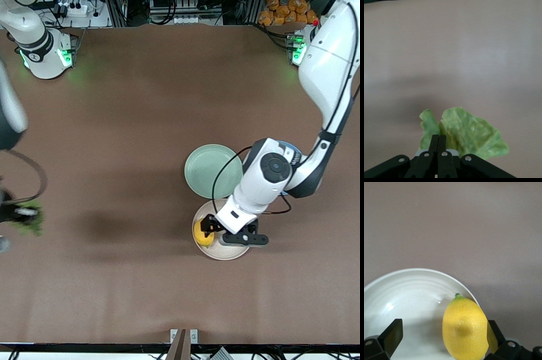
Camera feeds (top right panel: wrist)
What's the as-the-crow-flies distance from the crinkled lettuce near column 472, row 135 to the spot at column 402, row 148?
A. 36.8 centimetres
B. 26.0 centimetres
A
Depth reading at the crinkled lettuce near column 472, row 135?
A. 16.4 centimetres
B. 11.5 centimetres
A
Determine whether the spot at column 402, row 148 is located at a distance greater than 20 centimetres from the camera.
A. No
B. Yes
B
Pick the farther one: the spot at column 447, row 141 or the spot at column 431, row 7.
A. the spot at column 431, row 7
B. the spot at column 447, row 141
A
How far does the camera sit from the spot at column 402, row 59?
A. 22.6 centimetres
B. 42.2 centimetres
B
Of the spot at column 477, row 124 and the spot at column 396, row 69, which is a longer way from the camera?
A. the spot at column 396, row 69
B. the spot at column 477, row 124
A
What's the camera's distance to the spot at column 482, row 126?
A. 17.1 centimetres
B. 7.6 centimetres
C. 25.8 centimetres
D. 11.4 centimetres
A
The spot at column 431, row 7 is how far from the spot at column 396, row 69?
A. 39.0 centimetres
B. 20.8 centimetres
B
